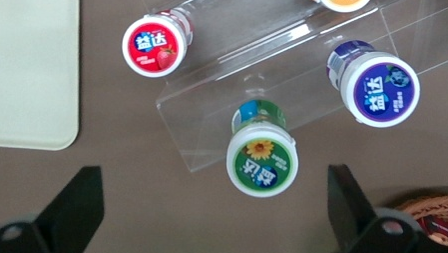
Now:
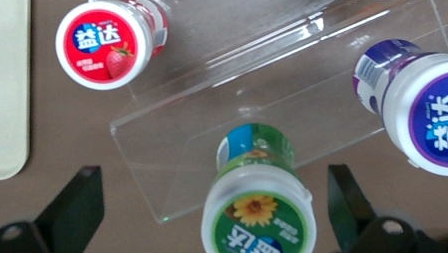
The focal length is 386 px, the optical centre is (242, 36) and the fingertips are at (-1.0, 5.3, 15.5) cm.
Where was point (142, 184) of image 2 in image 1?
[178, 143]
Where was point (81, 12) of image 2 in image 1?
[140, 24]
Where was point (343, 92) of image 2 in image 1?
[320, 77]
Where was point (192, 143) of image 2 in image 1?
[213, 115]
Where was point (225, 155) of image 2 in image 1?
[239, 120]
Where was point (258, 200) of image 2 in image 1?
[262, 143]
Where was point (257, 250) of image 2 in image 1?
[261, 175]
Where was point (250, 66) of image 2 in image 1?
[255, 60]
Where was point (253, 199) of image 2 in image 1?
[259, 142]
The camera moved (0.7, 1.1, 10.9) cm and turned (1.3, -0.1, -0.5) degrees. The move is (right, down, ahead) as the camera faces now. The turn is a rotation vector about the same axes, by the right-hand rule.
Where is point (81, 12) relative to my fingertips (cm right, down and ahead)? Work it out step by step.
Same point in image 1: (140, 24)
Lens distortion: small
With the camera's turn undone = (140, 24) rotated by (-1.3, 0.1, 0.5) degrees = (141, 32)
Shift in x = 141 - 81 = 60 px
Pixels from centre = 141 - 242 = -101 px
Depth = (focal length * move right - pixels from centre * move ahead) / shift = (386 * 0.7 - (-101) * 10.9) / 60 = (270.2 - (-1100.9)) / 60 = 1371.1 / 60 = 22.9 cm
Right of the camera = (x - centre x) * depth / focal length = (81 - 242) * 22.9 / 386 = -9.6 cm
Down from the camera = (y - centre y) * depth / focal length = (12 - 36) * 22.9 / 386 = -1.4 cm
Offset = (right, down, depth) - fingertips = (-9.6, -1.4, 22.9) - (-1.0, 5.3, 15.5) = (-8.6, -6.7, 7.4) cm
Between the fingers? no
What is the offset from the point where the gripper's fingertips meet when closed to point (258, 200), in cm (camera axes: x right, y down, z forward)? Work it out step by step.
Same point in image 1: (262, 143)
Lens distortion: small
With the camera's turn undone = (262, 143) rotated by (-1.3, 0.1, 0.5) degrees = (262, 153)
Shift in y = 153 - 200 = -47 px
Pixels from centre = 153 - 36 = 117 px
Depth = (focal length * move down - pixels from centre * move ahead) / shift = (386 * 1.1 - 117 * 10.9) / (-47) = (424.6 - 1275.3) / (-47) = -850.7 / (-47) = 18.1 cm
Right of the camera = (x - centre x) * depth / focal length = (258 - 242) * 18.1 / 386 = 0.8 cm
Down from the camera = (y - centre y) * depth / focal length = (200 - 36) * 18.1 / 386 = 7.7 cm
Offset = (right, down, depth) - fingertips = (0.8, 7.7, 18.1) - (-1.0, 5.3, 15.5) = (1.8, 2.4, 2.6) cm
Between the fingers? no
